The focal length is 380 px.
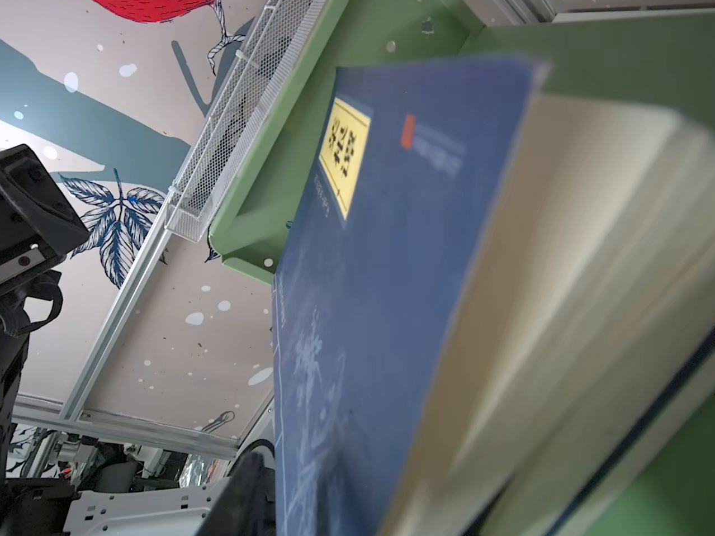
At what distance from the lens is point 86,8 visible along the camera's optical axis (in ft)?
1.505

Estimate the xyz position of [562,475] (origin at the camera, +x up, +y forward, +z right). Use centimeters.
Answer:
(-4.4, 9.1, 4.6)

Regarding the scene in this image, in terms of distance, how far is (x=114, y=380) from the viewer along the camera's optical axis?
0.728 meters

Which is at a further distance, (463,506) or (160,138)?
(160,138)

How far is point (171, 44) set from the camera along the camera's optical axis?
506 mm

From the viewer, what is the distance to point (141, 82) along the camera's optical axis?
0.516 meters

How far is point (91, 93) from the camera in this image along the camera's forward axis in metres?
0.503

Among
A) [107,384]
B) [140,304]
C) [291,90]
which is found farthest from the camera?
[107,384]

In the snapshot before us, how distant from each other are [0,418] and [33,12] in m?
0.461

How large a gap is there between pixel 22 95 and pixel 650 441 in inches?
27.74

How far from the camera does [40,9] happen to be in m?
0.445

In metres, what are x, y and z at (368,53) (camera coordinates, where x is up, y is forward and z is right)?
(0.119, 0.219, 0.006)

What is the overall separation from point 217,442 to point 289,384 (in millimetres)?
849

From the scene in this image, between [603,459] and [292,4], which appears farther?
[292,4]

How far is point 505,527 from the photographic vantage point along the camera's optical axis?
9.3cm

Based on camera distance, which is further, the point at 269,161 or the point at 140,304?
the point at 140,304

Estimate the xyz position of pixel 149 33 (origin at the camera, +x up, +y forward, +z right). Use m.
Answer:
(0.304, 0.492, -0.289)

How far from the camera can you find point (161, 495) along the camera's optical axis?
0.490 m

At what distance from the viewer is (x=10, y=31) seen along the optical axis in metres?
0.445

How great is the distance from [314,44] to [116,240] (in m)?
0.562

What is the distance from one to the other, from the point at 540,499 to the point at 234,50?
60.5cm

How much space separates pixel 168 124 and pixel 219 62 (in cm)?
11.8

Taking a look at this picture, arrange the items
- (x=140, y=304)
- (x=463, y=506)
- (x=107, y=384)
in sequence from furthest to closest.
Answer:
(x=107, y=384)
(x=140, y=304)
(x=463, y=506)
